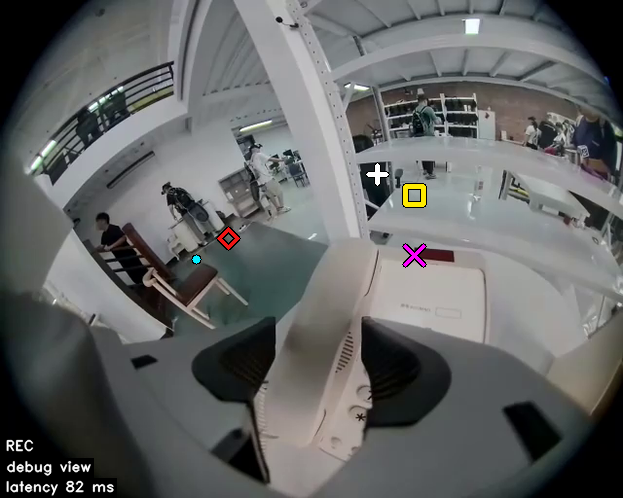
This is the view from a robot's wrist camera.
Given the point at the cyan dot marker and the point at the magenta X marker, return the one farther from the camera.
The point at the cyan dot marker
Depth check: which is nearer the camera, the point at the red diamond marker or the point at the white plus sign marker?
The point at the white plus sign marker
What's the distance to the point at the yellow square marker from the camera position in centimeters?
About 98 centimetres
